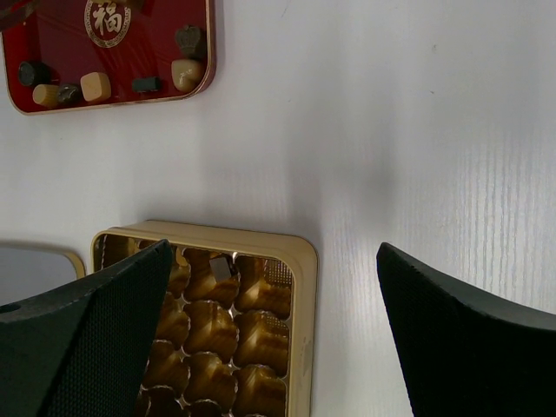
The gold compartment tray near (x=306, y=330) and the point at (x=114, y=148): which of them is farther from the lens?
The point at (x=114, y=148).
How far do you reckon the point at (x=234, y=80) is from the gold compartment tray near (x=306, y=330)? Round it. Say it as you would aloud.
Twenty-one centimetres.
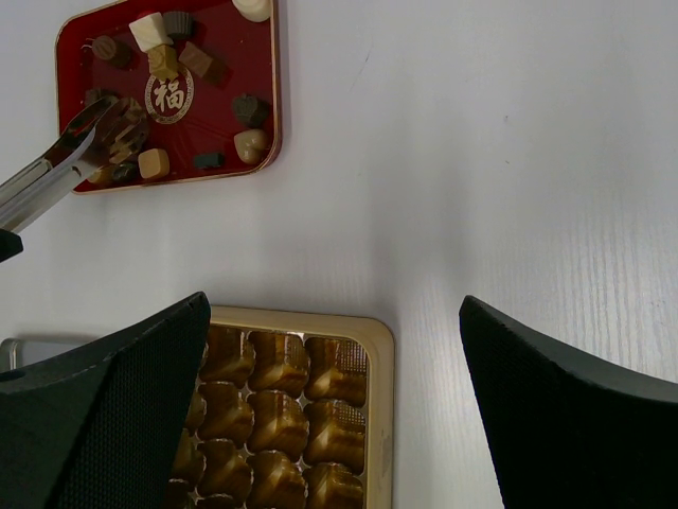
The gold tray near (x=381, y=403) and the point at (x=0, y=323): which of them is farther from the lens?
The point at (x=0, y=323).
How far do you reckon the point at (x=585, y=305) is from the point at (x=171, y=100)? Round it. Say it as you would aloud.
Thirty-seven centimetres.
